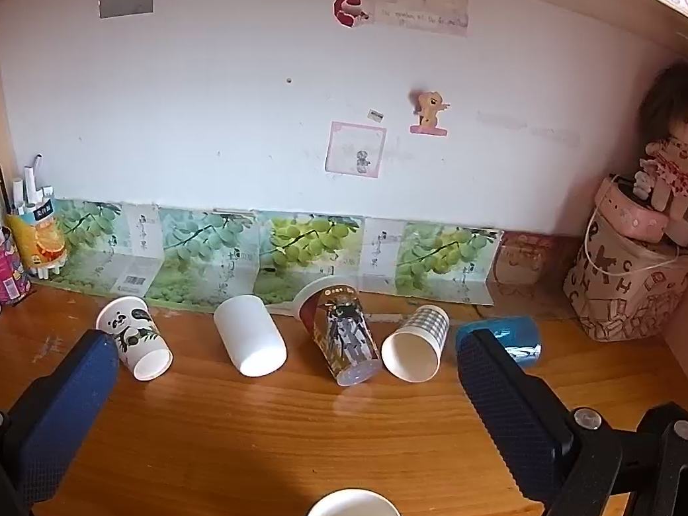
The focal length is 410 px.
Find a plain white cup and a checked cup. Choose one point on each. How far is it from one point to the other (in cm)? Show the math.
Plain white cup: at (250, 335), depth ≈ 44.5 cm
Checked cup: at (417, 343), depth ≈ 44.0 cm
Gap in the image plane ≈ 19.3 cm
Depth gap = 44.5 − 44.0 = 0.5 cm
Straight-line distance = √(gap in the image plane² + depth gap²) = √(19.3² + 0.5²) = 19.3 cm
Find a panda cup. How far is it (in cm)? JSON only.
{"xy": [135, 338], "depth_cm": 42.3}
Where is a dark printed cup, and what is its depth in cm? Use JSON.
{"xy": [343, 337], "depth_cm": 43.2}
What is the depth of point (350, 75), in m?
0.48
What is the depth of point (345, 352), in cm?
42.0
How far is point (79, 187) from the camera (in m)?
0.60
